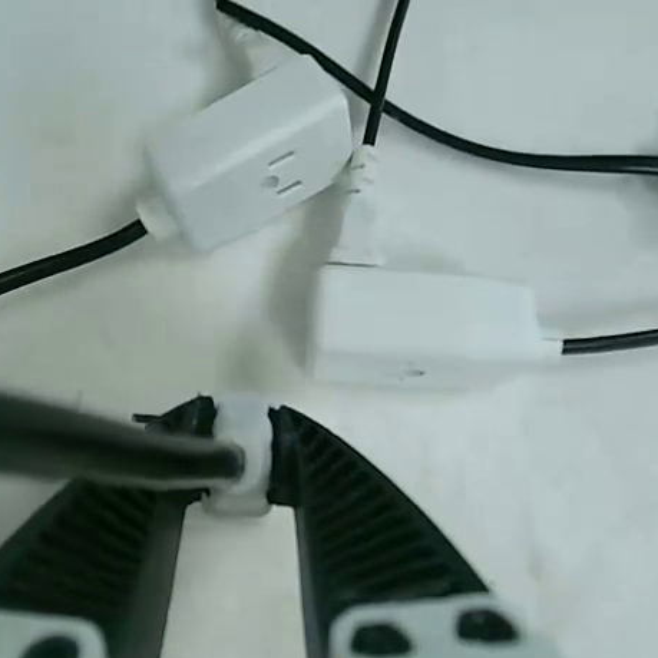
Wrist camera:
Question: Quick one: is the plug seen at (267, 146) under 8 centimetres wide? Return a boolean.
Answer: True

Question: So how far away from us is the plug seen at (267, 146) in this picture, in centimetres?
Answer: 15 centimetres

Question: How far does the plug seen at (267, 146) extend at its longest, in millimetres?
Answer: 56 millimetres

